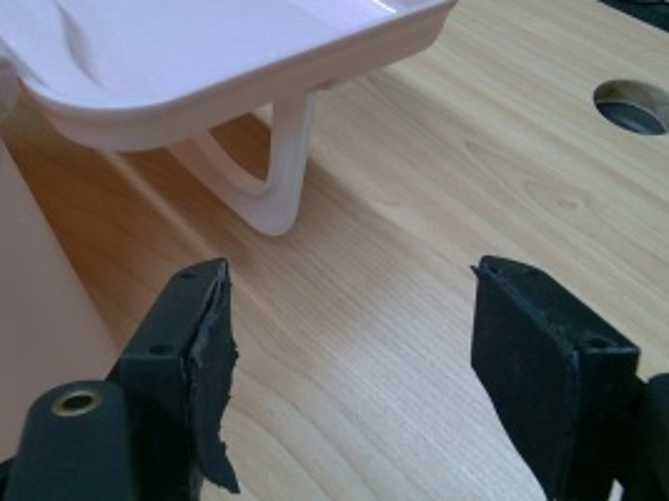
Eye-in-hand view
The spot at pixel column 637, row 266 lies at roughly 257 mm from the camera.
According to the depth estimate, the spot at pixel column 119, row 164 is 281 mm from the camera.
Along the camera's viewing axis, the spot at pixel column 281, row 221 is 245 mm out.
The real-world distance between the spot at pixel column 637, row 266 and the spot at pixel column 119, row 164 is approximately 259 mm.
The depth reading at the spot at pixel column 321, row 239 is 257 mm.
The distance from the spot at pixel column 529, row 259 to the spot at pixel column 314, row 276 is 100 mm.
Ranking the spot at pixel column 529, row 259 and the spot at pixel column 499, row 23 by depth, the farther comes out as the spot at pixel column 499, row 23.
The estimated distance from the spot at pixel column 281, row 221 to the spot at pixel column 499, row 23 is 231 mm.
